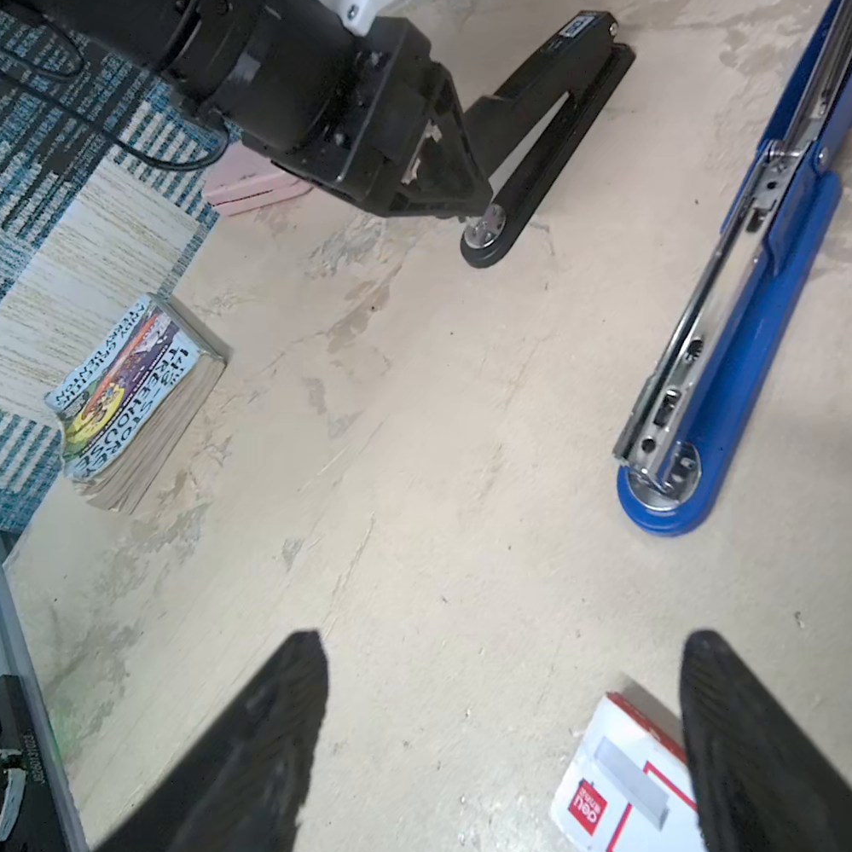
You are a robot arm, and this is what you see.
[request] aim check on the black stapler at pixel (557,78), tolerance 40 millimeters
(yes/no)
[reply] No
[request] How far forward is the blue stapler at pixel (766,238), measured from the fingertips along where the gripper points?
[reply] 145 millimeters
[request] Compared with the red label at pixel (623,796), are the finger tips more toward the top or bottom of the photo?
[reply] Top
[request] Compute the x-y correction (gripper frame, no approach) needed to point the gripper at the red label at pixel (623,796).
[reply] 38 millimeters right, 107 millimeters down
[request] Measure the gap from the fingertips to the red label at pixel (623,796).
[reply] 119 millimeters
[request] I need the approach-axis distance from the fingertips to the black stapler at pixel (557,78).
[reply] 287 millimeters
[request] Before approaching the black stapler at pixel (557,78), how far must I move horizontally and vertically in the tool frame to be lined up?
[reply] 34 millimeters right, 67 millimeters up
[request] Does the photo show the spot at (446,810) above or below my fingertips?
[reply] Below
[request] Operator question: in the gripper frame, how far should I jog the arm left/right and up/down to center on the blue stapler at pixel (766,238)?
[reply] 101 millimeters right, 24 millimeters up
